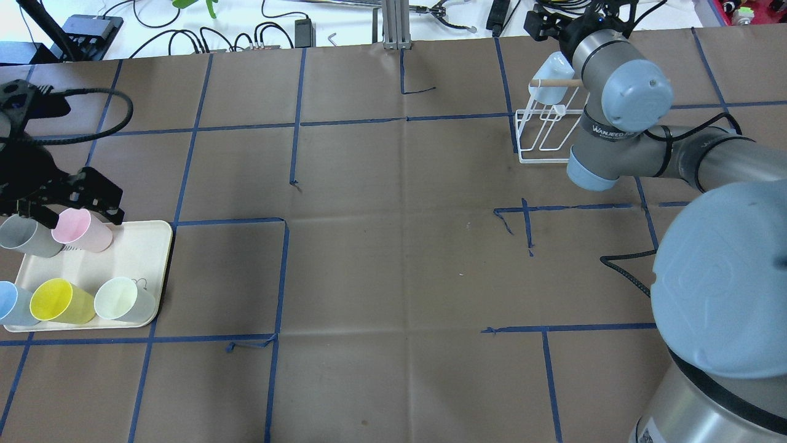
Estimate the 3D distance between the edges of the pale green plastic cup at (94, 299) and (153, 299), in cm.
9.4
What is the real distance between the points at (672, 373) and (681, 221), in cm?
12.5
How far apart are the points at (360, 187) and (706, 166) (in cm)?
60.0
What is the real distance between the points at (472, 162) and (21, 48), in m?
1.273
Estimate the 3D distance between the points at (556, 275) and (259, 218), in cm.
60.9
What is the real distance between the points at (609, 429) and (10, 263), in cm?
119.0
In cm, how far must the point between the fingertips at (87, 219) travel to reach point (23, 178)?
13.8
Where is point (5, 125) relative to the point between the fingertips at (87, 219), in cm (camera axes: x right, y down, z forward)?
2.7, -9.4, -15.4
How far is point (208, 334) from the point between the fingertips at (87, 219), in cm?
31.3
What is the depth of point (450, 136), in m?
0.954
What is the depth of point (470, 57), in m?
1.049
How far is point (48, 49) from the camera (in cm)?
121.1
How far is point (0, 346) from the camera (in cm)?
81.6
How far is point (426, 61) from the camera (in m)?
1.048
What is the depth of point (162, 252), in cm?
87.8
